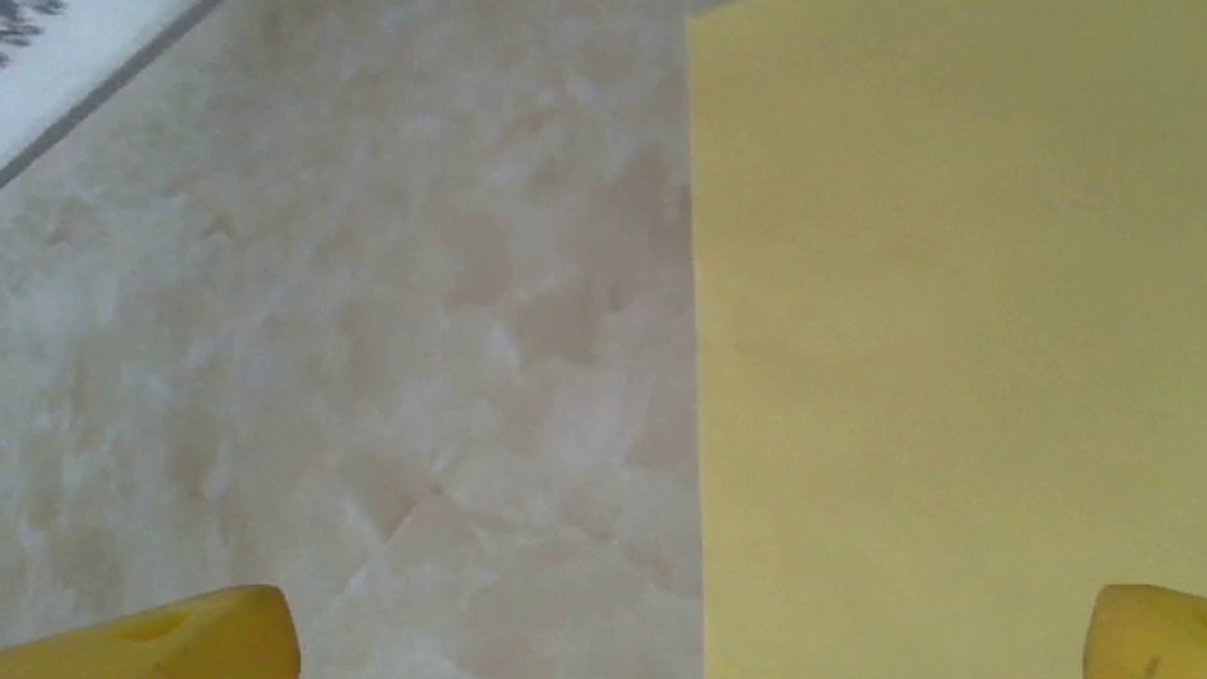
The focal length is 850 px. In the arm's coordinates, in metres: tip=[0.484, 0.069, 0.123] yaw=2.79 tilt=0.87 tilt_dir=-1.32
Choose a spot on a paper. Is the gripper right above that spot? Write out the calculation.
Paper: pixel (1034, 166)
Spot straight below the gripper: (967, 568)
Offset right in the picture ≈ 0.023 m
Offset up in the picture ≈ 0.086 m
Picture right, in the arm's axes = (cos(yaw), sin(yaw)) = (cos(2.79), sin(2.79)) = (-0.939, 0.344)
Picture up, in the arm's axes = (-sin(yaw), cos(yaw)) = (-0.344, -0.939)
Move = offset right × picture right + offset up × picture up = 0.023 × (-0.939, 0.344) + 0.086 × (-0.344, -0.939) = (-0.051, -0.073) m
Goal = tip + move = (0.484, 0.069) + (-0.051, -0.073) = (0.433, -0.004) m
Length of the move = √((-0.051)² + (-0.073)²) = 0.089 m
Lined up (within 0.02 m)? 0.089 ≥ 0.02, so no
